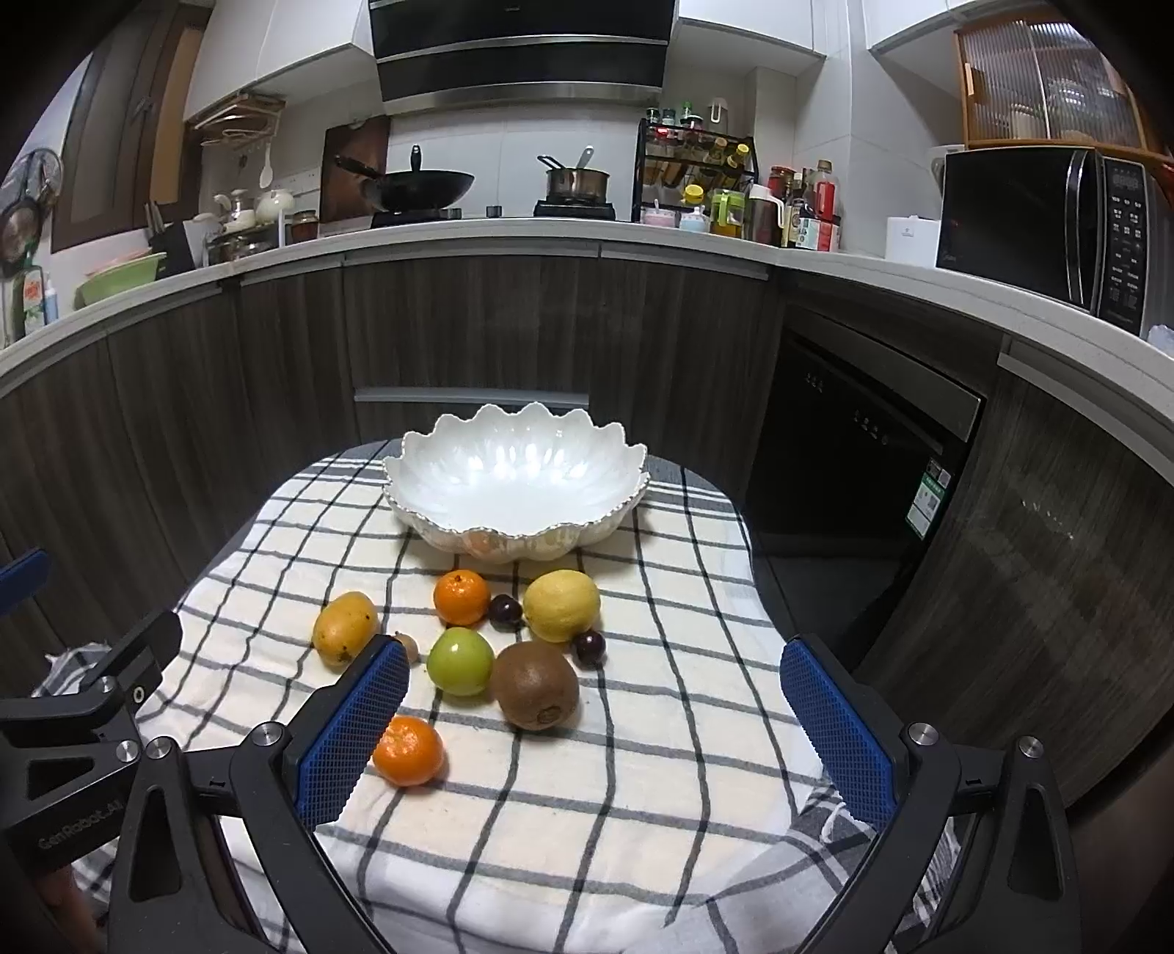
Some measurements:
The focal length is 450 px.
Looking through the camera, the green apple is about 0.278 metres away.
Of the kiwi and the lemon, the one farther from the camera is the lemon.
The distance from the camera to the yellow mango comes out to 0.296 metres.
Looking at the wok and the checked cloth, what sits nearer the lens is the checked cloth.
